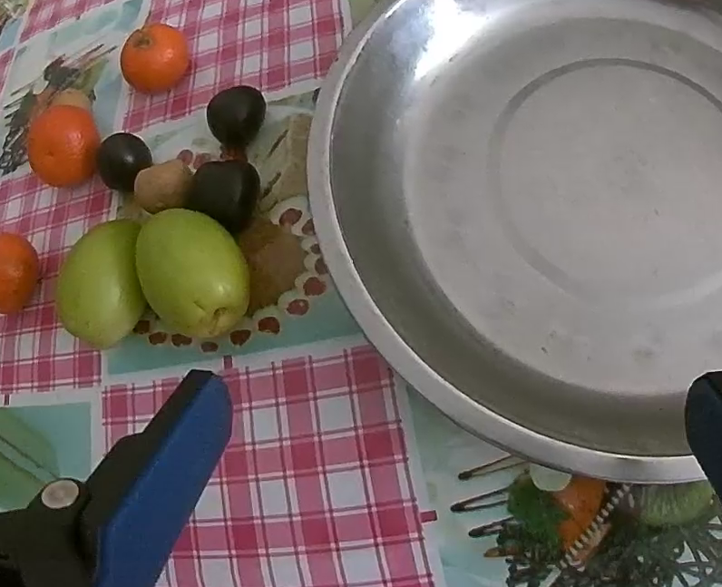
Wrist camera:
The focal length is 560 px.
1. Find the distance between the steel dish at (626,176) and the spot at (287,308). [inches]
I get 5.4 inches.
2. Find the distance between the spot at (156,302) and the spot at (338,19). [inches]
I get 6.4 inches.
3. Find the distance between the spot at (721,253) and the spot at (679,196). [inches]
I get 1.1 inches.
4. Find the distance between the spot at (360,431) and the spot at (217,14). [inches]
I get 9.1 inches.
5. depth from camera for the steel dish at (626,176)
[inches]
I'd say 7.5 inches.
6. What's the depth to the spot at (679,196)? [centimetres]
Around 18.2 centimetres.
